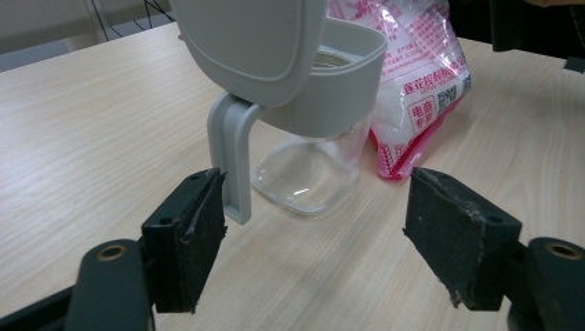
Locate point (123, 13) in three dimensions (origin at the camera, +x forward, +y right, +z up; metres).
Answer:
(1.452, -0.829, 0.747)

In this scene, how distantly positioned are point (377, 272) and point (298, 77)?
123mm

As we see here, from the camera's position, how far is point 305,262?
0.177m

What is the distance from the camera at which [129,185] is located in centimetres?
22.2

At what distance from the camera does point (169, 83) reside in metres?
0.342

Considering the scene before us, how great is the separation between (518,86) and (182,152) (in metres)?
0.383

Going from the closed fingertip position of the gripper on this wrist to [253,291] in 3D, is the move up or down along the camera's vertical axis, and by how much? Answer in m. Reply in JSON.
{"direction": "down", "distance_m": 0.061}

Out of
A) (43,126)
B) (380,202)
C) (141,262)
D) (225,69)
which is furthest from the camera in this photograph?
(43,126)

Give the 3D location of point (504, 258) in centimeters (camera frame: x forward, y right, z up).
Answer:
(6.8, 4.8, -2.1)

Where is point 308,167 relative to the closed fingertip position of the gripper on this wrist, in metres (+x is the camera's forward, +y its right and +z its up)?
(0.126, 0.003, 0.006)

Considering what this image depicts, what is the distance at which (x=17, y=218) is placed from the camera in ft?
0.648

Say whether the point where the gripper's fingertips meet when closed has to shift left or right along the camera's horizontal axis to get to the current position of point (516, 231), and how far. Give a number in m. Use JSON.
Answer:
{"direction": "right", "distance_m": 0.040}

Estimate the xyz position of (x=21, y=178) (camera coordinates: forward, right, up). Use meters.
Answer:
(0.225, -0.206, -0.010)

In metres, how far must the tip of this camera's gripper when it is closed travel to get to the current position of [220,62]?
0.069

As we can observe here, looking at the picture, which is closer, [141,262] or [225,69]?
[141,262]

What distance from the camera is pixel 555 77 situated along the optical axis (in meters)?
0.372

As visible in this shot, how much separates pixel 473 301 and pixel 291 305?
106 millimetres

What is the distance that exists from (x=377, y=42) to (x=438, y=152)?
0.131m

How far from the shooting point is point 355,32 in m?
0.176

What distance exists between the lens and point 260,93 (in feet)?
0.412

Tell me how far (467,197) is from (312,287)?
0.366 ft

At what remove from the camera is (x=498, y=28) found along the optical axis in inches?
10.12

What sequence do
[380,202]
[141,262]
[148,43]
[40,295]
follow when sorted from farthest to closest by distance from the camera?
[148,43]
[380,202]
[40,295]
[141,262]

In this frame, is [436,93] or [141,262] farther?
[436,93]

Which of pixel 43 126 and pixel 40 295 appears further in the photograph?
pixel 43 126

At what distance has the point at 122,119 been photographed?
28.7 cm

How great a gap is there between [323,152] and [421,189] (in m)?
0.164
